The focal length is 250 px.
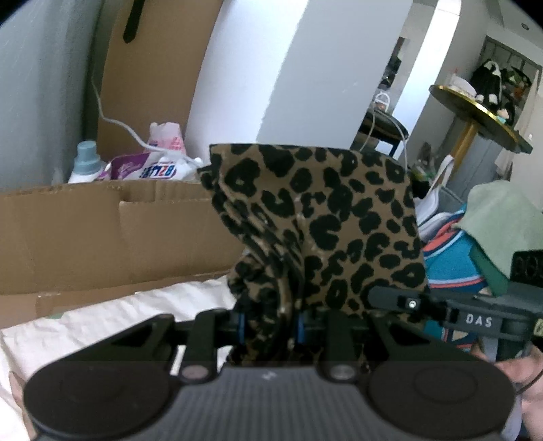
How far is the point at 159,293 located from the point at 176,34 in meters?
0.562

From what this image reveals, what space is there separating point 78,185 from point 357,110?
456mm

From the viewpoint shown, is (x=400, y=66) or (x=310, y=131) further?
(x=400, y=66)

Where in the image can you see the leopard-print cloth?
(316, 217)

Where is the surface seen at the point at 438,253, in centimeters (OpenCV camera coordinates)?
(27.4, 3.4, 34.5)

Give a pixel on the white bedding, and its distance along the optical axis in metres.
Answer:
[112,315], 0.348 metres

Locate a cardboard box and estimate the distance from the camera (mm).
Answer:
[102, 231], 292 mm

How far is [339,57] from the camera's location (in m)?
0.308

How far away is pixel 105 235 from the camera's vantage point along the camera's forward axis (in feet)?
0.975

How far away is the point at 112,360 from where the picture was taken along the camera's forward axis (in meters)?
0.054

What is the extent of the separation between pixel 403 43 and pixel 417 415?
12.154ft

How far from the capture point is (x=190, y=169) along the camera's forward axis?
1.258 feet

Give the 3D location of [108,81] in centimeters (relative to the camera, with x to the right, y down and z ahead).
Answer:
(-37.4, -34.9, 40.8)

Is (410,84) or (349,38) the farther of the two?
(410,84)

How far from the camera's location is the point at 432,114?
1.602 meters

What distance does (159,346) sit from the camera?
0.225 feet

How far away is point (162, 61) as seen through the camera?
445 millimetres

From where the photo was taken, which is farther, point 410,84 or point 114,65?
point 410,84

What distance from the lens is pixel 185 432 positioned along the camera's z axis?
35mm

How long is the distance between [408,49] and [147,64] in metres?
3.201
